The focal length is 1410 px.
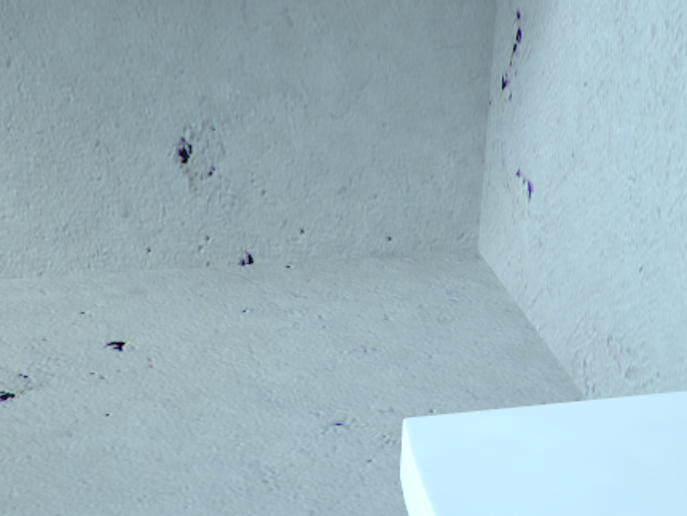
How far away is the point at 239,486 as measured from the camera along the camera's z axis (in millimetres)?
1620

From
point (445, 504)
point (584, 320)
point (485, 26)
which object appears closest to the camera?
point (445, 504)

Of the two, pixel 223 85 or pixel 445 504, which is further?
pixel 223 85

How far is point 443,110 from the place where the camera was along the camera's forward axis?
214 cm

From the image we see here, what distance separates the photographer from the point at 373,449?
66.8 inches

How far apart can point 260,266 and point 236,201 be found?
0.36 feet

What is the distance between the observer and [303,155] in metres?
2.12

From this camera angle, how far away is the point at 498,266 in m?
2.15

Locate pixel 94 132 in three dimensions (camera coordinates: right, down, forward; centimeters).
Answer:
(-35, -18, 204)

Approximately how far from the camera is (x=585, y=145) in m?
1.77

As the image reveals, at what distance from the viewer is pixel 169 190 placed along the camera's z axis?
2098mm

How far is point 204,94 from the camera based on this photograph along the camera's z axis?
80.6 inches

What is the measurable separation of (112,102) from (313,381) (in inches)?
19.9

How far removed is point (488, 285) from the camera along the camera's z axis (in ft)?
6.98

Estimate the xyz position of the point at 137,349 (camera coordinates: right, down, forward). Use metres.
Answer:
(-0.27, 0.12, 1.91)

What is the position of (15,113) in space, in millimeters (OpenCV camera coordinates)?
(-448, -197, 2003)

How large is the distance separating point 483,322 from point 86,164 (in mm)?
607

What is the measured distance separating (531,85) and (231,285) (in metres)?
0.53

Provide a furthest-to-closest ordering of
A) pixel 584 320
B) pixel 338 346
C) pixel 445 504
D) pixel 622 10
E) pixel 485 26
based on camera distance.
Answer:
1. pixel 485 26
2. pixel 338 346
3. pixel 584 320
4. pixel 622 10
5. pixel 445 504

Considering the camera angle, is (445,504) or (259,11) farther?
(259,11)

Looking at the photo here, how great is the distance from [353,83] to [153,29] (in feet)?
0.97

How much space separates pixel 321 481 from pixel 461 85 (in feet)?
2.44

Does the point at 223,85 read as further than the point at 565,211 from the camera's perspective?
Yes
